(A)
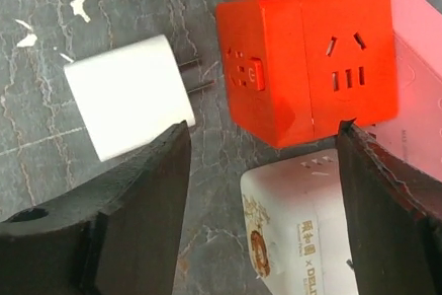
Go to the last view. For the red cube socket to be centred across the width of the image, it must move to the left.
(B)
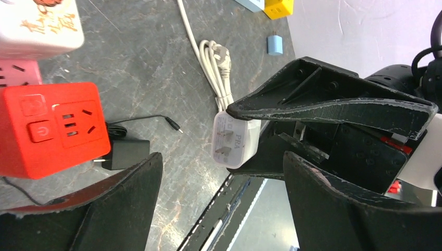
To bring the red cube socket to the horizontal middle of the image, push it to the right.
